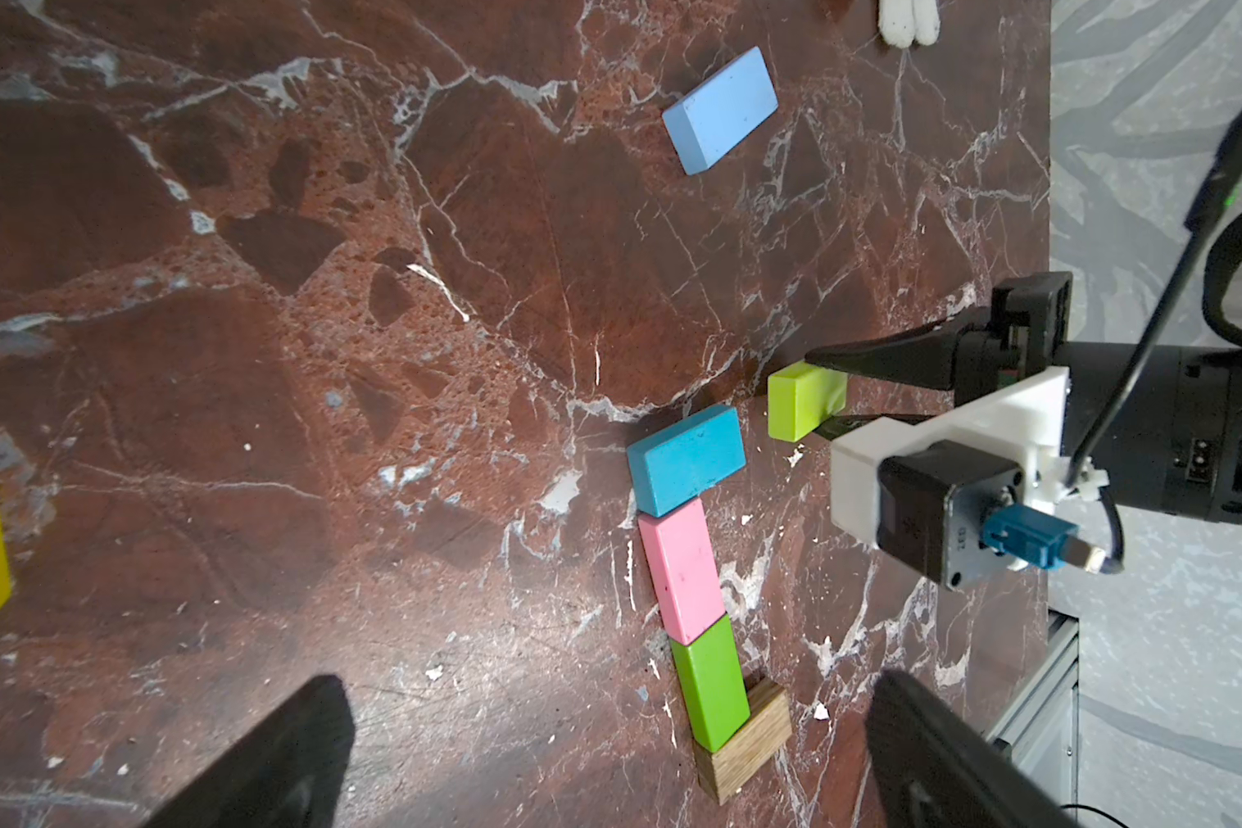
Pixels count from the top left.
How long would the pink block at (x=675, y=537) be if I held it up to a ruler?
~0.061 m.

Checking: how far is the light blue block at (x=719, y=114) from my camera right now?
~0.252 m.

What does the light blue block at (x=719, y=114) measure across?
~0.031 m.

